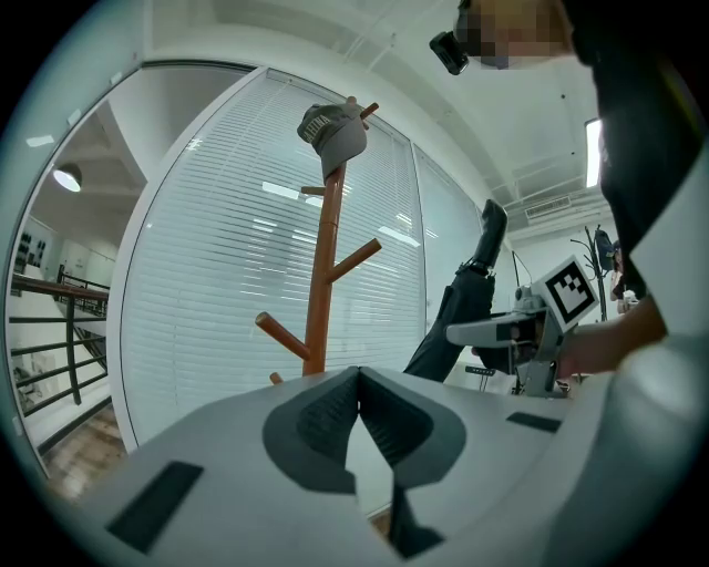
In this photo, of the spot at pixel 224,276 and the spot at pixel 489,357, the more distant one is the spot at pixel 224,276.
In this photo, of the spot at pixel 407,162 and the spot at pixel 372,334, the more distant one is the spot at pixel 407,162.
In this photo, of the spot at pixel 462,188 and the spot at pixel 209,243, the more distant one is the spot at pixel 462,188.
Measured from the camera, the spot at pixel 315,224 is 52.0 cm away.
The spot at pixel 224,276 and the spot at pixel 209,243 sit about 10.0 cm from each other.
